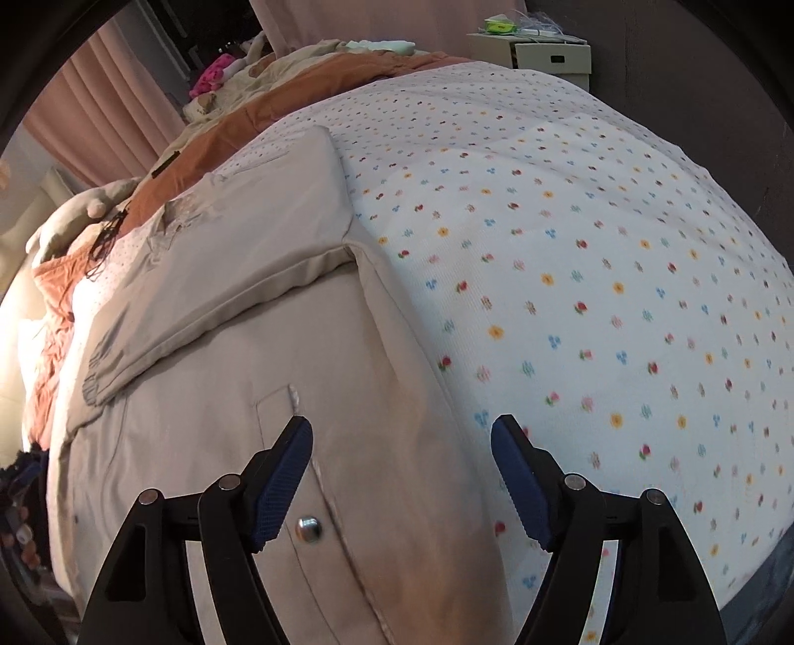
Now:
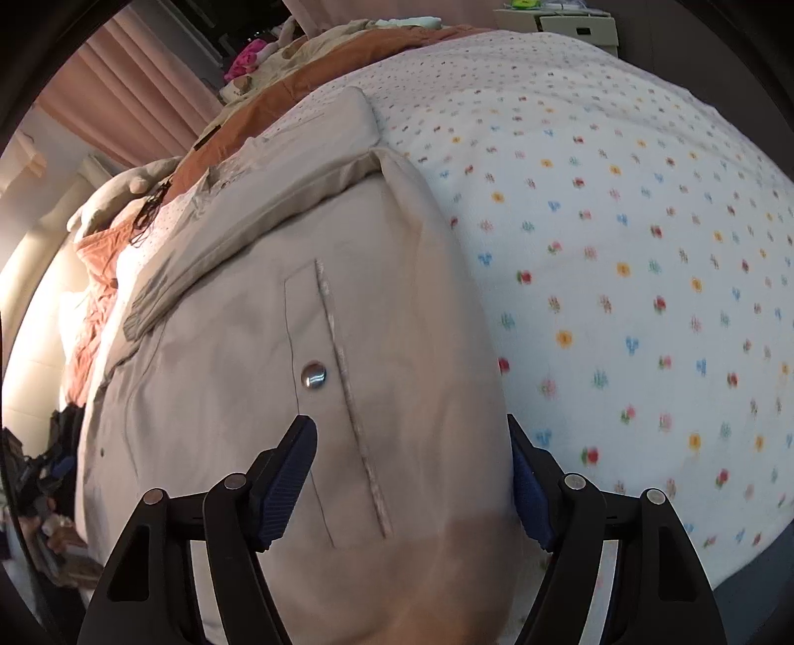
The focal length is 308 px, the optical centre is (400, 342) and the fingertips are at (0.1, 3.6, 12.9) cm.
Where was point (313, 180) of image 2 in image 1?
[278, 271]
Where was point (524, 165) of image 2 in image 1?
[524, 284]
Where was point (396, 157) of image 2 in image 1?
[374, 259]
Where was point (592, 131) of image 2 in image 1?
[597, 231]
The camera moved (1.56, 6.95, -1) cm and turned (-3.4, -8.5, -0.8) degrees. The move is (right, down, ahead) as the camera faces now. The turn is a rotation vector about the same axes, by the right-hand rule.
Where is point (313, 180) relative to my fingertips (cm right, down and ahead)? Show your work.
Match in image 1: (278, 271)
Lens distortion: too large to triangulate
Depth by eye ~ 22.1 cm
Right of the camera ~ -7.2 cm
Down from the camera ~ -13.4 cm
From the fingertips = (right, down, depth) - fingertips = (-7.2, -13.4, 22.1) - (0.1, 3.6, 12.9) = (-7.3, -17.0, 9.2) cm
Would closing now pinch that exact spot? no
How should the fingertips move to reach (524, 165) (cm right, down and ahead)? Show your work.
Match in image 1: (524, 284)
Lens distortion: too large to triangulate
Depth by eye ~ 15.8 cm
Right of the camera ~ 7.8 cm
Down from the camera ~ -11.1 cm
From the fingertips = (right, down, depth) - fingertips = (7.8, -11.1, 15.8) - (0.1, 3.6, 12.9) = (7.7, -14.7, 2.9) cm
Would closing now pinch that exact spot? no
